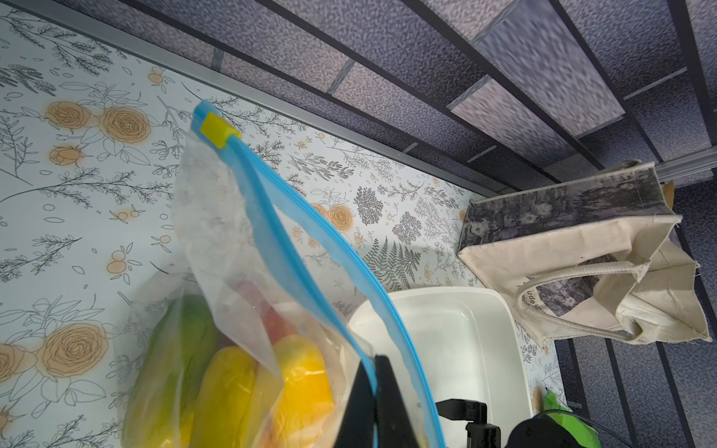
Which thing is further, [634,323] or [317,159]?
[634,323]

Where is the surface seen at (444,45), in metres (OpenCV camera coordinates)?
(0.115, -0.221, 0.343)

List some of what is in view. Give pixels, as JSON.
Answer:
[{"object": "yellow slider", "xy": [215, 129]}]

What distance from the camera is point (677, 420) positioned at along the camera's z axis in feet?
1.761

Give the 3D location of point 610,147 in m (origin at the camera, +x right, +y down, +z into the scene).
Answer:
(0.553, -0.158, 0.554)

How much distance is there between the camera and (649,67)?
371 millimetres

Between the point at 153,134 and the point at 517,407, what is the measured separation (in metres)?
0.642

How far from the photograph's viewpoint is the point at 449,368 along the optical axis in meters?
0.458

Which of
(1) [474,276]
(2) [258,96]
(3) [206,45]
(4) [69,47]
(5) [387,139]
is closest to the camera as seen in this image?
(4) [69,47]

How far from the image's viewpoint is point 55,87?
266mm

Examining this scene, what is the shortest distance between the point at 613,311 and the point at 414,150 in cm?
43.2

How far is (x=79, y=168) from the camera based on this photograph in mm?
261

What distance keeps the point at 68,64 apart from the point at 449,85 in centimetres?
45.2

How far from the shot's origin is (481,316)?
48.6cm

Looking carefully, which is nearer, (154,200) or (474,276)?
(154,200)

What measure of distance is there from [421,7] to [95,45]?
1.165ft

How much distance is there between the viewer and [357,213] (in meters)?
0.429

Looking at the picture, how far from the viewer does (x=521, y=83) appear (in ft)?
1.311
